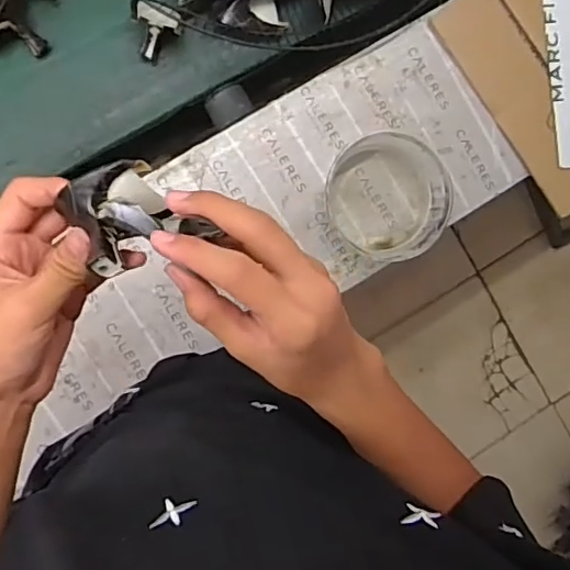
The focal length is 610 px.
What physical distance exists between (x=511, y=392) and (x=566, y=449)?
0.210 meters

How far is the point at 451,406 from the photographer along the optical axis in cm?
150.8

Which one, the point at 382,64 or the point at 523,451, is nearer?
the point at 382,64

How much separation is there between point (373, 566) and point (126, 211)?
23.0 centimetres

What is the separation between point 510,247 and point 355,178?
0.983m

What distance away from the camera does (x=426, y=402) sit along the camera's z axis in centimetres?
150.0

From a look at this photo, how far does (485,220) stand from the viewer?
1433mm

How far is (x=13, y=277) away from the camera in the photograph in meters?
0.350

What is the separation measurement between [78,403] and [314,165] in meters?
0.321

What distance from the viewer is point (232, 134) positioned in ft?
1.943

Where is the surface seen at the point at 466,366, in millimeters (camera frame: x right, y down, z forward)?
(453, 202, 1513)

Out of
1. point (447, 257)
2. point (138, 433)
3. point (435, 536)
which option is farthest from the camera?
point (447, 257)

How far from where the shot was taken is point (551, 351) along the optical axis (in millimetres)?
1538

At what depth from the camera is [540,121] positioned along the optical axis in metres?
0.616

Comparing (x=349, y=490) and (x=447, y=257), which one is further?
(x=447, y=257)

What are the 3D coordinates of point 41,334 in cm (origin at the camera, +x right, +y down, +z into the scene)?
(-13.8, 2.8, 35.3)

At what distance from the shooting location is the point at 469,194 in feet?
2.027

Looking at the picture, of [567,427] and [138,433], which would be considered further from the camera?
[567,427]

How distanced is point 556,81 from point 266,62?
0.978ft

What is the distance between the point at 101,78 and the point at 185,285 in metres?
0.356

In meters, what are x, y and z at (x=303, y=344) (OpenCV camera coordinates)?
(0.010, 0.030, 0.314)

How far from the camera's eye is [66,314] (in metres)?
0.385

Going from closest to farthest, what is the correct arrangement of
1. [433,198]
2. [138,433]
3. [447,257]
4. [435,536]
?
1. [435,536]
2. [138,433]
3. [433,198]
4. [447,257]
